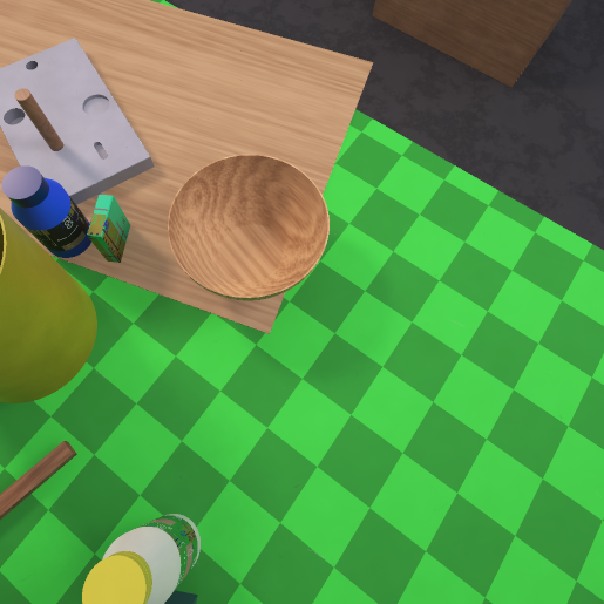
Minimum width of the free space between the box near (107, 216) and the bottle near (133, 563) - 8.5in
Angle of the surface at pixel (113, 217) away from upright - 1 deg
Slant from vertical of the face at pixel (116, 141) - 90 deg
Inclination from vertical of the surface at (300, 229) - 39 deg
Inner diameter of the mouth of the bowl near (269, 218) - 5.1in
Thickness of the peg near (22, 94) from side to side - 0.5in
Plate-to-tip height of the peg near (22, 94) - 2.7in
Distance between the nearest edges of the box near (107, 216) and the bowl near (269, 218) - 2.1in
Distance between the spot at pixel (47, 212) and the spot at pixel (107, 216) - 1.8in
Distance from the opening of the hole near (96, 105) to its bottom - 0.2in
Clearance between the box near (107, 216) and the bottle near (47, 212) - 0.8in
